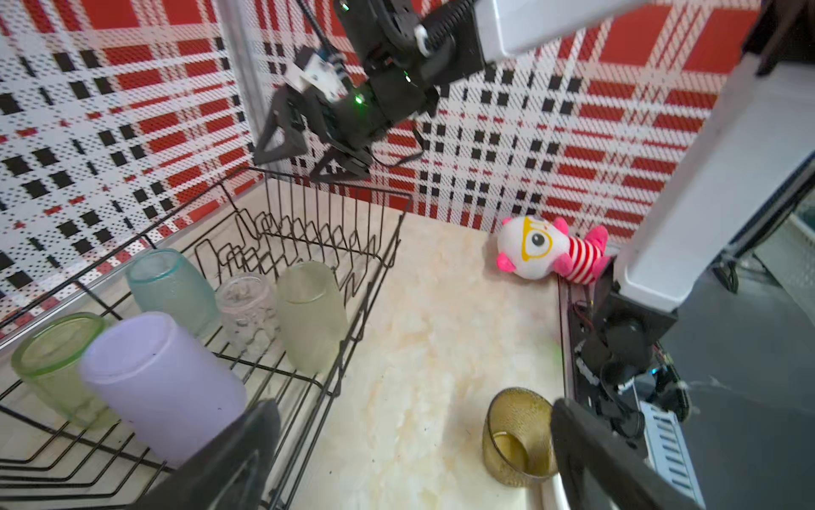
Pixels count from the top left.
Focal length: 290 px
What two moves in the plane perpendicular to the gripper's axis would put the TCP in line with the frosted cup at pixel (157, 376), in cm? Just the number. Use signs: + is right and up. (-19.6, -9.1)
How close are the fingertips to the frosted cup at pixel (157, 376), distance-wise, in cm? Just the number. 23.8
